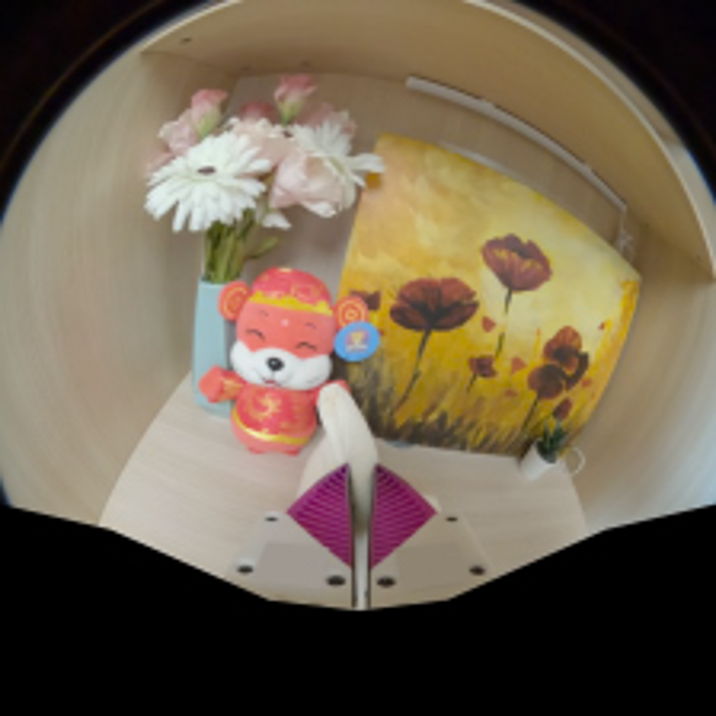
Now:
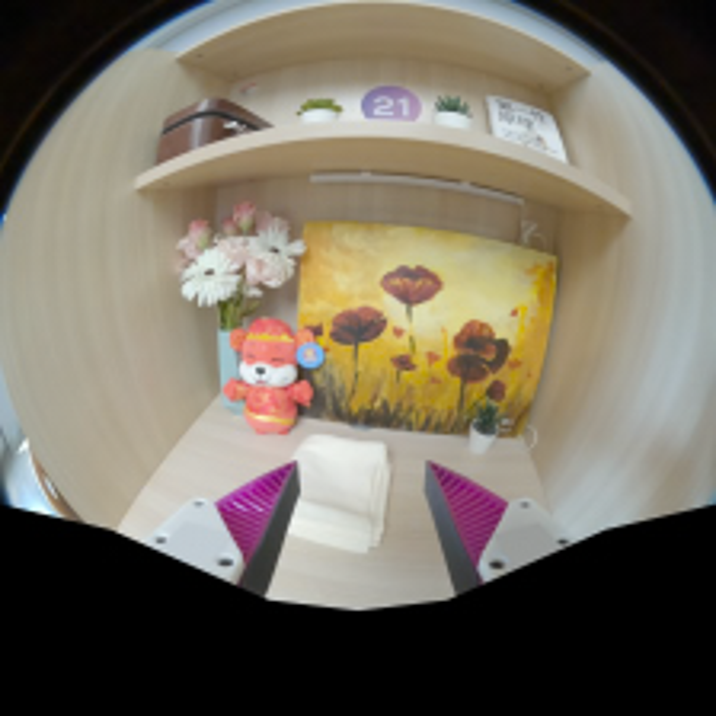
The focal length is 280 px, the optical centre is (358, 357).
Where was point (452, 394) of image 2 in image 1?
[522, 411]
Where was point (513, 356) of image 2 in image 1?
[588, 373]
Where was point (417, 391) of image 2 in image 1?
[486, 404]
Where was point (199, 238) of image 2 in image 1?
[203, 116]
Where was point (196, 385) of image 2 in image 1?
[155, 366]
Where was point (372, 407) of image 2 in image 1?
[424, 420]
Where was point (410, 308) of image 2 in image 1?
[510, 295]
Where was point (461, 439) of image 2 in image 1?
[513, 462]
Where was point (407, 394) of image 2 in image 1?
[474, 407]
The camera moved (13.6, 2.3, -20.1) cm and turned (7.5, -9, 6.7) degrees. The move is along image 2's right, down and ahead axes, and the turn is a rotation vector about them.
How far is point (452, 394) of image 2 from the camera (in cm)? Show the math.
Same point in image 1: (522, 411)
Lens distortion: too large to triangulate
Depth by eye ≈ 51.6 cm
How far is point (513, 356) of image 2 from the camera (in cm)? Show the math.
Same point in image 1: (588, 373)
Lens distortion: too large to triangulate
Depth by eye ≈ 47.6 cm
